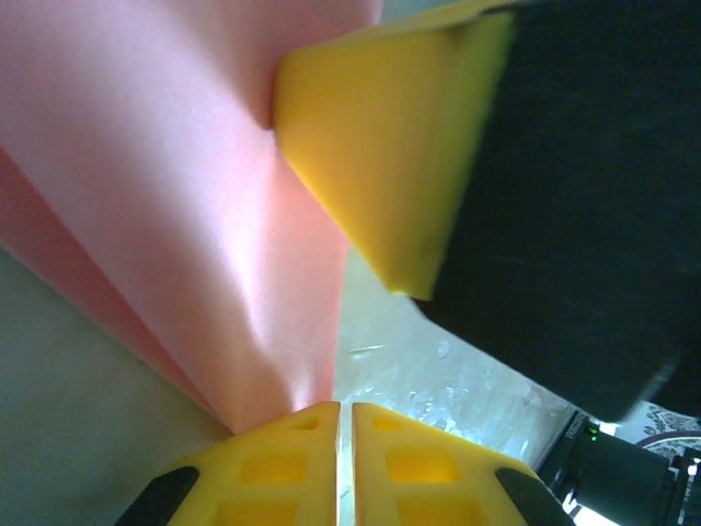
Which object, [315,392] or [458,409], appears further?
[458,409]

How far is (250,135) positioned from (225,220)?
1.4 cm

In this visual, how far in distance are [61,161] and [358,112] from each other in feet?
0.120

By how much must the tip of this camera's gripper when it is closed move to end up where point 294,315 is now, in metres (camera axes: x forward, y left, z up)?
(-0.007, 0.011, 0.025)

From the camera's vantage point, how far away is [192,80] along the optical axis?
0.061 meters

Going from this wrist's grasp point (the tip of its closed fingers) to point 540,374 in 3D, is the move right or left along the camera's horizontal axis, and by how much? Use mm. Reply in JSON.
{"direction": "right", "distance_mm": 26}

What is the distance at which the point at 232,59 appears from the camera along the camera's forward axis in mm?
64

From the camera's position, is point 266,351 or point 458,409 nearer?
point 266,351

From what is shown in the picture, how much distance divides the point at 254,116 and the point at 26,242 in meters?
0.037

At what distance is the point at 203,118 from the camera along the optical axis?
0.063 meters

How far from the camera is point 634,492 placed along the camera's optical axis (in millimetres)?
310

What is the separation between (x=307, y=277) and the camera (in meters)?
0.087

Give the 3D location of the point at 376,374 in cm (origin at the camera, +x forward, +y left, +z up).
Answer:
(11.5, -0.9, -2.9)

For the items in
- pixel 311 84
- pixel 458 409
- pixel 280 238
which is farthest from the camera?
pixel 458 409

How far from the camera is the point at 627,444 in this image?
0.335 metres

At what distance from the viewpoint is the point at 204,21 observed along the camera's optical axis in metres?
0.060

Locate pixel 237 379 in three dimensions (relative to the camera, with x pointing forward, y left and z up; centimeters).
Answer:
(7.9, 2.0, -2.1)

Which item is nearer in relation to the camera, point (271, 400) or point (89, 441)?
point (89, 441)

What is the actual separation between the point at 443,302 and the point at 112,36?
0.053 meters

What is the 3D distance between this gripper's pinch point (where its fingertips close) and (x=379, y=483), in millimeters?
34

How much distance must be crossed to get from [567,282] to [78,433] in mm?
68

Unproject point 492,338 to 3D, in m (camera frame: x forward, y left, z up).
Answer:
(0.056, -0.019, -0.009)

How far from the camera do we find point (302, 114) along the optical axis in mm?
63

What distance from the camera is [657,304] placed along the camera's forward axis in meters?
0.048

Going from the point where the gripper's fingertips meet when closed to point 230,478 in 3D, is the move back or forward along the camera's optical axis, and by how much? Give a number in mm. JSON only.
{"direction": "back", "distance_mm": 32}

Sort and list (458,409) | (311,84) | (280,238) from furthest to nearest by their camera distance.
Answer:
(458,409) > (280,238) > (311,84)

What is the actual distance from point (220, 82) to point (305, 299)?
4.3cm
